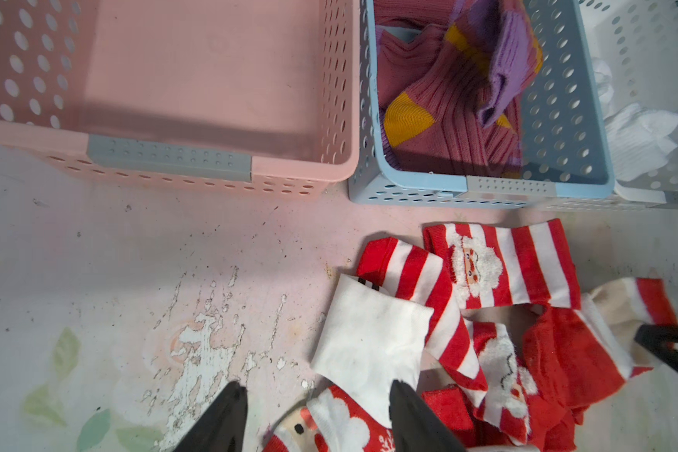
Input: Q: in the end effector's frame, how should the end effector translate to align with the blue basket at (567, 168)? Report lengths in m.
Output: right by 0.227, up by 0.033
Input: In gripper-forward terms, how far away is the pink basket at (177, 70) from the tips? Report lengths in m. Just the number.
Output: 0.203
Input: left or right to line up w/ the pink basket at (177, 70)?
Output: left
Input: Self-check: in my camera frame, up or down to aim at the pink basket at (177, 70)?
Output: up
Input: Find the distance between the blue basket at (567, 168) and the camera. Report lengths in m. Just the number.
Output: 0.237
